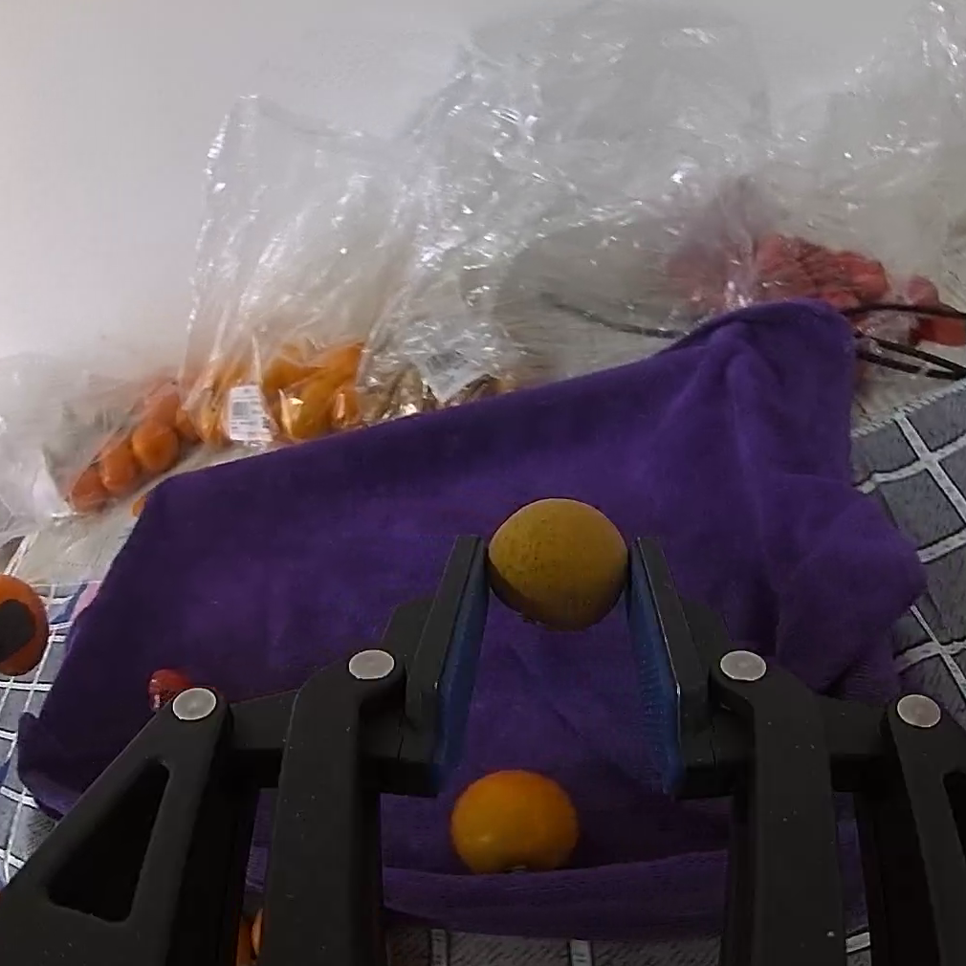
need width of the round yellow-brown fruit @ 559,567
Approximately 2.6 centimeters.
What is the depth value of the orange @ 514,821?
Approximately 12.0 centimeters.
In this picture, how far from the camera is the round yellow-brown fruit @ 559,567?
Approximately 10.7 centimeters.
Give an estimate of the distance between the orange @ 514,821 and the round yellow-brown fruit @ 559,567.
Approximately 7.5 centimeters.
